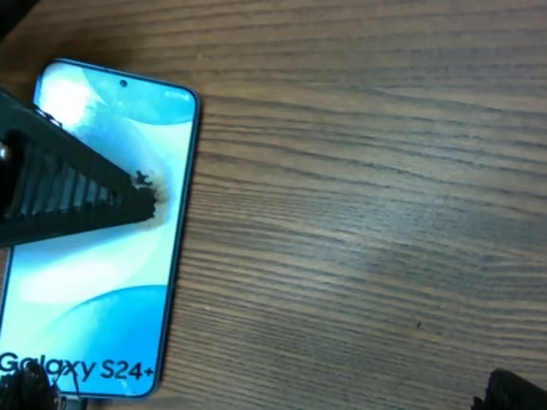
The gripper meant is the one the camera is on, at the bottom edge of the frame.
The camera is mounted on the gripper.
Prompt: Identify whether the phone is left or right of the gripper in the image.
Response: Left.

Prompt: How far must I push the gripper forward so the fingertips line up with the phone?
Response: Approximately 4.5 inches.

